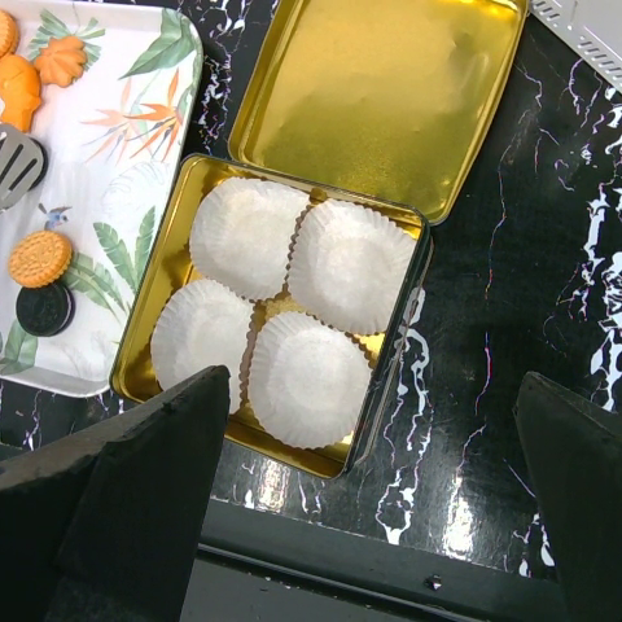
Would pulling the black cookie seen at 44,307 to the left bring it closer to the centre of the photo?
No
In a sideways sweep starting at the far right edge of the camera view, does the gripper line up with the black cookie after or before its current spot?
After
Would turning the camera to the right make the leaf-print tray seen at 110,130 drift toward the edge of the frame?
Yes
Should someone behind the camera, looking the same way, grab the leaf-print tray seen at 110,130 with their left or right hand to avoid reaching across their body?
Left
